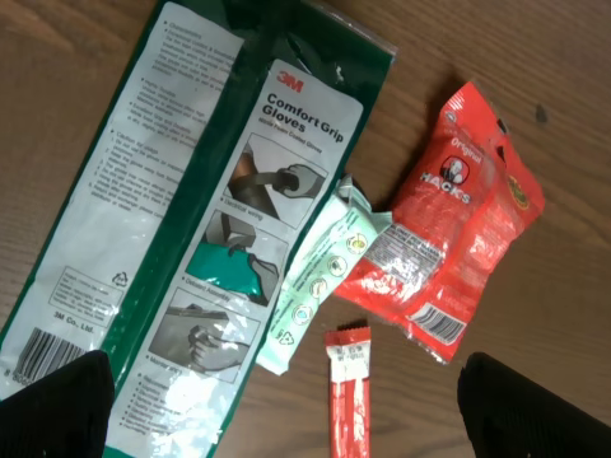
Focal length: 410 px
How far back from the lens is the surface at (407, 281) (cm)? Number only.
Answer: 27.1
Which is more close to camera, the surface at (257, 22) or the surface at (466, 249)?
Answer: surface at (257, 22)
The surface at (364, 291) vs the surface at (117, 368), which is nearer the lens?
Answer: surface at (117, 368)
